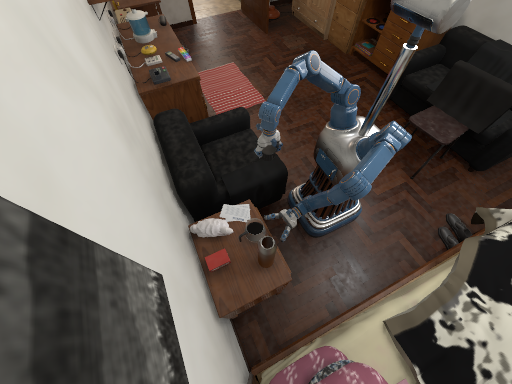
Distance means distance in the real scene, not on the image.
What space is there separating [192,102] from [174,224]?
123.5 cm

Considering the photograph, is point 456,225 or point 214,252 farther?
point 456,225

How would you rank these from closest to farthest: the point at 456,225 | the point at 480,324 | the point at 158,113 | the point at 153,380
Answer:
the point at 153,380, the point at 480,324, the point at 158,113, the point at 456,225

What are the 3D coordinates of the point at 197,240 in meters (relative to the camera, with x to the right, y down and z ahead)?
(-0.331, 0.275, 1.251)

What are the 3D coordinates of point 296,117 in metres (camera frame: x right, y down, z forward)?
(0.484, -0.891, 2.642)

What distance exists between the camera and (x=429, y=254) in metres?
1.80

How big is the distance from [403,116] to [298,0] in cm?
273.8

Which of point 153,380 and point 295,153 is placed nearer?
point 153,380

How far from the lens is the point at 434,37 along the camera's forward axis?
2.48 m

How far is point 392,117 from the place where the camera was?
2613 millimetres

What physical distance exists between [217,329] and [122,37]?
2482 mm

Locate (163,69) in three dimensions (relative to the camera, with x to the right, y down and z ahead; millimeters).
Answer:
(-701, -928, 1673)

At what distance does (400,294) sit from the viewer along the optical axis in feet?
4.12

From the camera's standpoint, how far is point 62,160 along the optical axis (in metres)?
0.35

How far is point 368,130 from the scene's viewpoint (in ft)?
3.89

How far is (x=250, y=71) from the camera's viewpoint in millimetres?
3138

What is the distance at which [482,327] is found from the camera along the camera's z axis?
101.0cm

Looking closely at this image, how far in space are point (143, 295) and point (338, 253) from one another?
1743 millimetres

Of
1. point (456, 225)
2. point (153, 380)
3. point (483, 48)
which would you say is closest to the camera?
point (153, 380)

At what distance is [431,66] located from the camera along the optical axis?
2.44 m

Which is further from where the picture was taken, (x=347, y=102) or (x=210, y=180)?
(x=210, y=180)

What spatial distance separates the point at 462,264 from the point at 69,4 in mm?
2127

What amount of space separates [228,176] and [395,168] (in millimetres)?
1753
